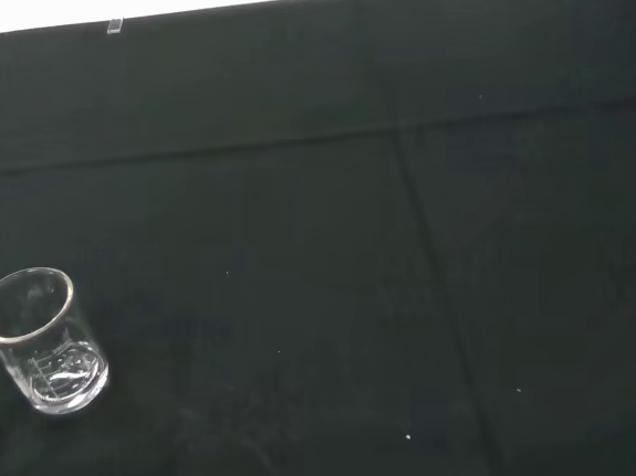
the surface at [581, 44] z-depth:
84 centimeters
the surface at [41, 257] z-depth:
63 centimeters
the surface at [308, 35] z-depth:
90 centimeters
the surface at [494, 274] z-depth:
58 centimeters
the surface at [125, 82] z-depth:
85 centimeters
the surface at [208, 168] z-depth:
71 centimeters
